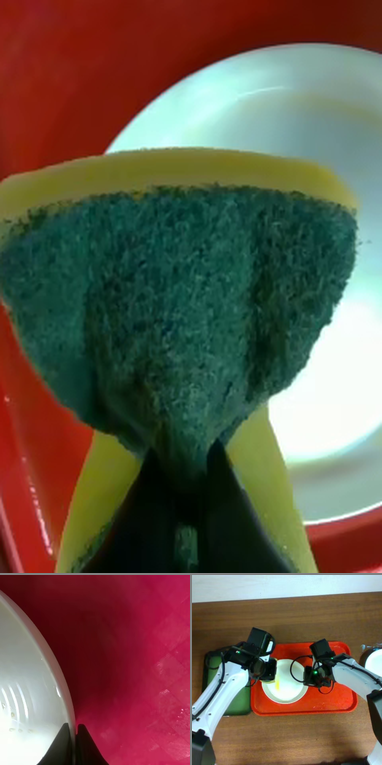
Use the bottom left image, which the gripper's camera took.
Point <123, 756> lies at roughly 11.2cm from the camera.
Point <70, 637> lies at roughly 9.7cm from the camera.
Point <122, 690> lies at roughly 9.9cm from the camera.
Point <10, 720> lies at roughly 11.1cm from the camera.
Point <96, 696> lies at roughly 10.3cm from the camera.
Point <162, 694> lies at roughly 9.3cm from the camera.
